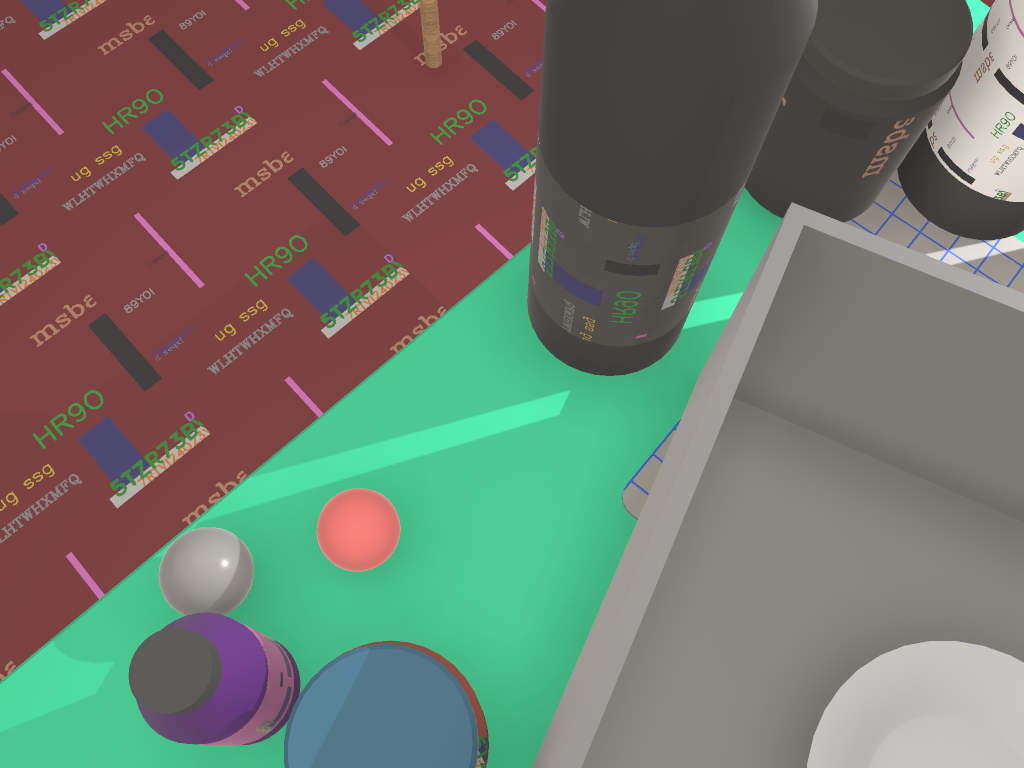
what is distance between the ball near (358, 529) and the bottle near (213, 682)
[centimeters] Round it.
About 11 cm.
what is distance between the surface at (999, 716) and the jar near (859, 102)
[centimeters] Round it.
About 29 cm.
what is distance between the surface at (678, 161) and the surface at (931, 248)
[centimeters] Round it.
About 28 cm.
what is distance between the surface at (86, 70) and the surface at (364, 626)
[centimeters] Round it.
About 144 cm.
